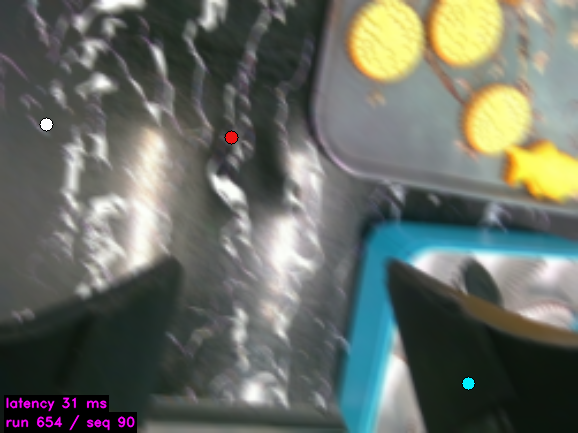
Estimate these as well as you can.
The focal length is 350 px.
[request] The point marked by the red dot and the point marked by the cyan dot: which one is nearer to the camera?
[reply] point marked by the cyan dot
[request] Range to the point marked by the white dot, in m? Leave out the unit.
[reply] 0.217
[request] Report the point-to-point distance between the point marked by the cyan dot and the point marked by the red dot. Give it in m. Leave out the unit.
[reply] 0.198
